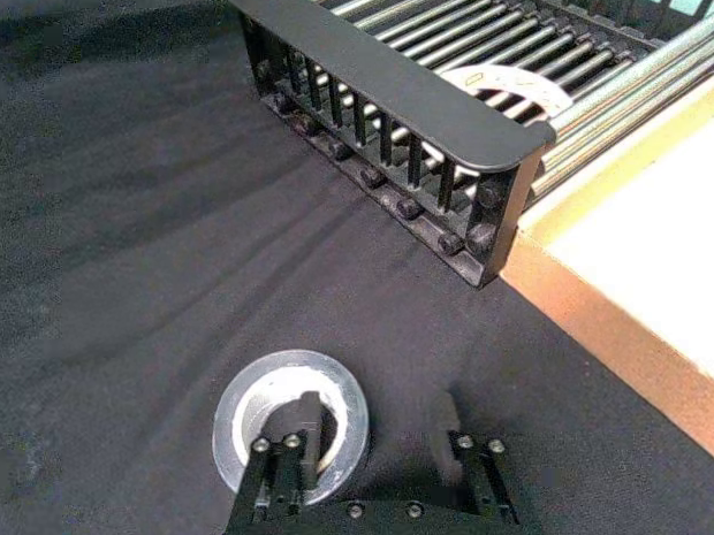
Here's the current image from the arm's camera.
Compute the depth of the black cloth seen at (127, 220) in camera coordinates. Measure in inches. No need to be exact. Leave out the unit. 11
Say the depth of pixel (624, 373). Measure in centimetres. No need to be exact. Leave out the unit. 19
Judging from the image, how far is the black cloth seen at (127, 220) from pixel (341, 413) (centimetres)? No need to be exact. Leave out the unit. 18
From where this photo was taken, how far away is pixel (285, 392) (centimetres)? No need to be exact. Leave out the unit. 19
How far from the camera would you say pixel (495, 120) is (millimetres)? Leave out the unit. 162
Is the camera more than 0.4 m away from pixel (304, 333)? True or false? False
